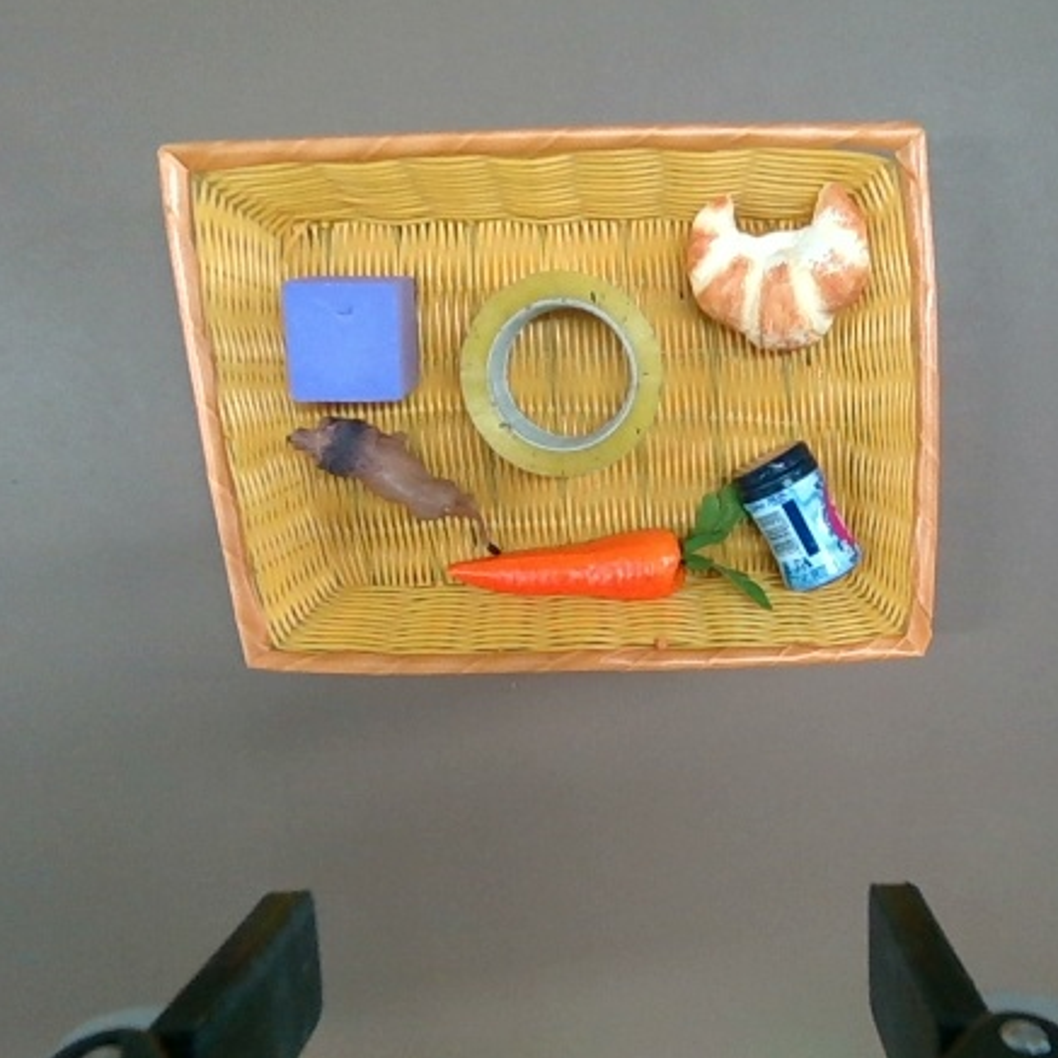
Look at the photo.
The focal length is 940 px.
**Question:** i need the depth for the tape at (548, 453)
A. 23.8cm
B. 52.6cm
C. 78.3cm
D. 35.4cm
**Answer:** B

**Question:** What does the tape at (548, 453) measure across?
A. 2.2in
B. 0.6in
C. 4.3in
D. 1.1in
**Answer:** C

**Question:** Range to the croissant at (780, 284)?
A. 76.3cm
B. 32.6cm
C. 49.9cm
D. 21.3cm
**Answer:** C

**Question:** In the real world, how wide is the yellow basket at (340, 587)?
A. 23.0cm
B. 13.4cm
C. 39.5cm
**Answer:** C

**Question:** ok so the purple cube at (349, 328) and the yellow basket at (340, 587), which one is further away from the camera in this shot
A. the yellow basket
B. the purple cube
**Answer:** A

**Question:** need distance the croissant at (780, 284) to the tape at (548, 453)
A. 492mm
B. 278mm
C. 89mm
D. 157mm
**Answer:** D

